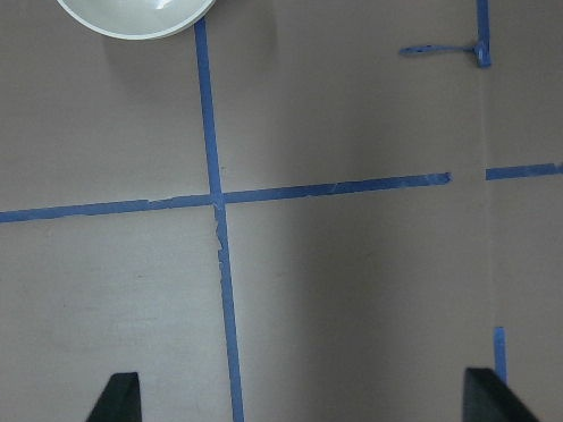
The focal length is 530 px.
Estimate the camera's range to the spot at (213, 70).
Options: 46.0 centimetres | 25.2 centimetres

46.0 centimetres

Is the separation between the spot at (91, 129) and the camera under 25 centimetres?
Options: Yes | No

No

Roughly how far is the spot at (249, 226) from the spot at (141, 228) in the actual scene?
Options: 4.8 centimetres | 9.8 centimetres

9.8 centimetres

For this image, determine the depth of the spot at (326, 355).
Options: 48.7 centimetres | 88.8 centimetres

48.7 centimetres

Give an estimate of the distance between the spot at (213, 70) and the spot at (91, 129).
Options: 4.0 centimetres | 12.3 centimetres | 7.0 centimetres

12.3 centimetres

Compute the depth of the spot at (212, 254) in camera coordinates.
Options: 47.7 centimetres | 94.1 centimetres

47.7 centimetres

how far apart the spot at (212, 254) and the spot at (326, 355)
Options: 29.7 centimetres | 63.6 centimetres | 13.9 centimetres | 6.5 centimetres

13.9 centimetres

